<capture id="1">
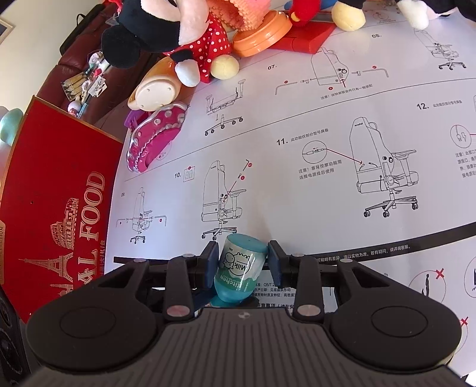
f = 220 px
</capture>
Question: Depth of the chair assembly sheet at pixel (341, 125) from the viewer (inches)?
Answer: 6.7 in

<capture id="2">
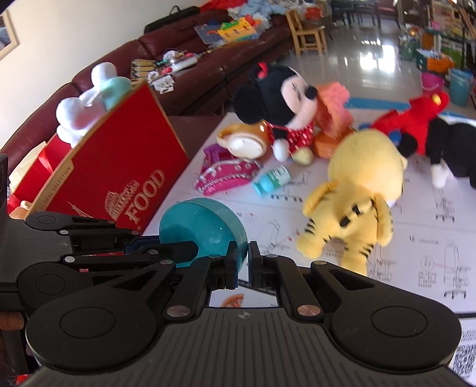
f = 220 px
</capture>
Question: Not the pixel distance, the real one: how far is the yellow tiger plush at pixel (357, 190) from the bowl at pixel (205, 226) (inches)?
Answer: 7.6 in

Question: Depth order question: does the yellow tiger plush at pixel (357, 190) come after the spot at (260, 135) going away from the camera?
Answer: no

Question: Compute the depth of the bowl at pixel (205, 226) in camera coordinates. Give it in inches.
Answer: 5.5 in

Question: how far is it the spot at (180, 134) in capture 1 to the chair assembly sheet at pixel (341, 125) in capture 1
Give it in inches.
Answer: 8.0 in

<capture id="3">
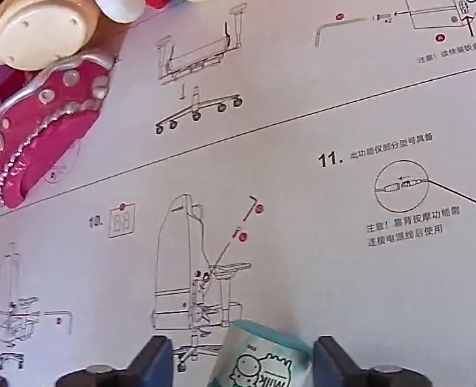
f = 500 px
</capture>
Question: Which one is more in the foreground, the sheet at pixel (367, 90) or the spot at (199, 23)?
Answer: the sheet at pixel (367, 90)

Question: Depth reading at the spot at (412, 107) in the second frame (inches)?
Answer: 9.7 in

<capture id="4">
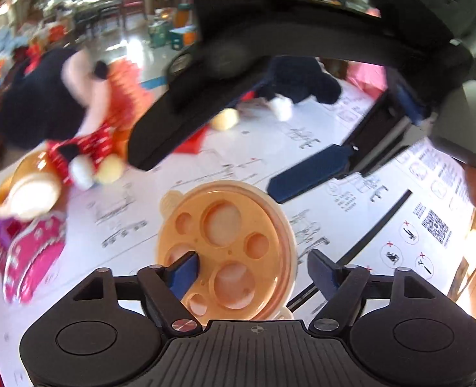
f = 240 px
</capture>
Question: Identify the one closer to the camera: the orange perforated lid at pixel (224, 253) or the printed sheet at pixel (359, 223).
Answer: the orange perforated lid

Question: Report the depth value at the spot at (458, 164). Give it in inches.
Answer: 12.5 in

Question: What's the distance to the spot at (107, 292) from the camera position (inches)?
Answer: 2.9 in

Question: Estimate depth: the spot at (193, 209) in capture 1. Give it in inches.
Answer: 9.1 in

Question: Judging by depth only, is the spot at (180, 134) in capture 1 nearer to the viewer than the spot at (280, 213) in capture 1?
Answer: no

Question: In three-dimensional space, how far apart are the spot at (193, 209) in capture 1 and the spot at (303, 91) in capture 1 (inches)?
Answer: 6.6 in

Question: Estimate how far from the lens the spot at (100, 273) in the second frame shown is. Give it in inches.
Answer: 4.0 in

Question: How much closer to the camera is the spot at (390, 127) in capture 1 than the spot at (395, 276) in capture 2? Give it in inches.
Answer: 2.8 in

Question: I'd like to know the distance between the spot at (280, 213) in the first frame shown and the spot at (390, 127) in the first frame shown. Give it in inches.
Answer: 4.5 in

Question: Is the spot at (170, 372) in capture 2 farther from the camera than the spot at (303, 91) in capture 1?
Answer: no

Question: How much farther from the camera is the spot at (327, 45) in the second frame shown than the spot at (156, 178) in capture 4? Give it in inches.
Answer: 82.4 in

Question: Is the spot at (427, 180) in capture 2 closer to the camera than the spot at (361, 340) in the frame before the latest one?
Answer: no

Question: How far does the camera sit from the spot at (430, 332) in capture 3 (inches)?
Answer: 6.4 in

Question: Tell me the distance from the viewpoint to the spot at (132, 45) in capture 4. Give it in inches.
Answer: 95.0 in

